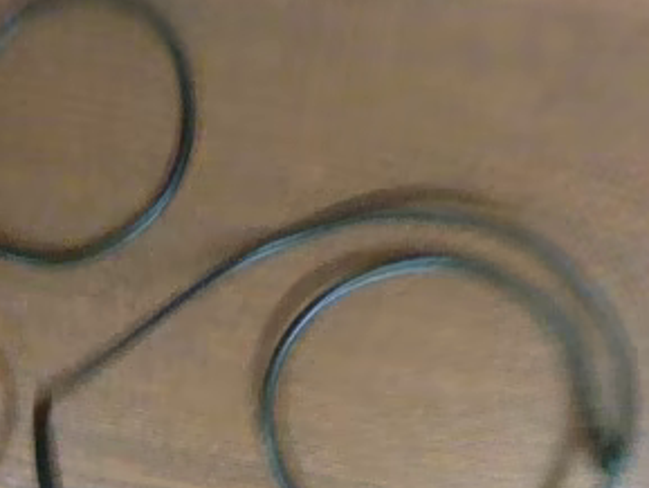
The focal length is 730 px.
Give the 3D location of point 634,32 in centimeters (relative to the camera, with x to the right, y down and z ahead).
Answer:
(14.1, -9.7, 34.5)

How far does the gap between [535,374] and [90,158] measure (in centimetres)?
22.9

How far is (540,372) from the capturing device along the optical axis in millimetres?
331

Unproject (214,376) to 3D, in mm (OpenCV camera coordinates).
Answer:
(-51, 61, 333)

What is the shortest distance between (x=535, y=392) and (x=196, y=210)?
6.91 inches

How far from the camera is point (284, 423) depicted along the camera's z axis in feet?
1.08

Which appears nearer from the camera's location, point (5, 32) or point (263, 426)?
point (263, 426)

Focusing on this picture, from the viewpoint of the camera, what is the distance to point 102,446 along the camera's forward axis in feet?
1.09

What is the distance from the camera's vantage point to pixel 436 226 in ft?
1.11

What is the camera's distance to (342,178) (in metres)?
0.34

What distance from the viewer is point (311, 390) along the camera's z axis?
332 millimetres

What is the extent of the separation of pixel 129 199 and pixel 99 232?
2.1cm

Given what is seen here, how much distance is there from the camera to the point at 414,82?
34.6 centimetres

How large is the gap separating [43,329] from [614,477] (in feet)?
0.88

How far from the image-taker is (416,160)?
13.46 inches

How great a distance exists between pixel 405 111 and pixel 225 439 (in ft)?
0.57

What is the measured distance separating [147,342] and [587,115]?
0.23 metres

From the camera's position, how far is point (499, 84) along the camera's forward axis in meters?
0.34

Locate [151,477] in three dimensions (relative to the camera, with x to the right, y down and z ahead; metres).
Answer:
(-0.080, 0.108, 0.329)

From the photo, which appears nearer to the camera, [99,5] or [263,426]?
[263,426]
